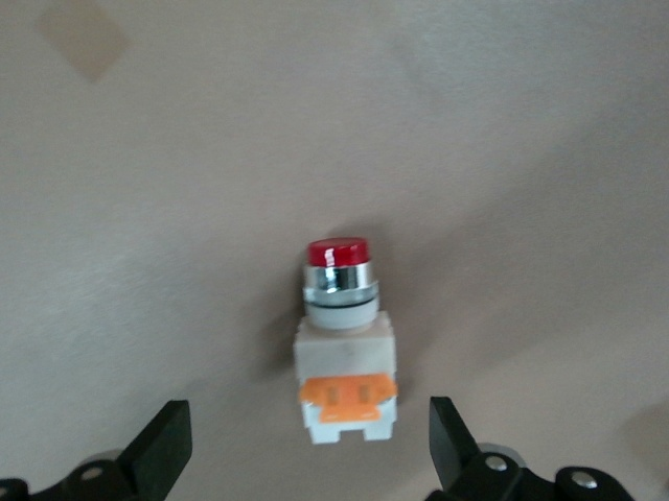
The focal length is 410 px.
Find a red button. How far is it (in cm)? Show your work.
Position in the image: (347, 251)
Opposite edges: (308, 254), (367, 250)
Apparent size = √((367 - 308)² + (254 - 250)²) = 59 px
True size ≈ 2.2 cm
Distance = focal length × true size / apparent size = 410 × 2.2 / 59 = 15.3 cm
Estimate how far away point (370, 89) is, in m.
0.15
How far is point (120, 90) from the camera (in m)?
0.15
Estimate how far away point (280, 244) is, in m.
0.16
